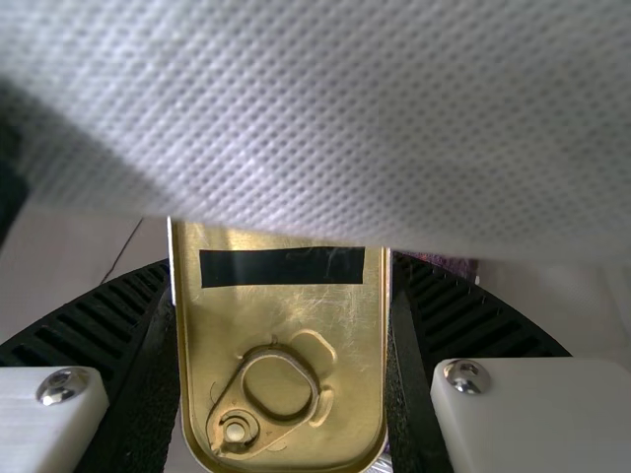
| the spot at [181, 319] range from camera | 96 mm |
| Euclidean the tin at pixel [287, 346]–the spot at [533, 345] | 55 mm |
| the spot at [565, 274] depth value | 232 mm |
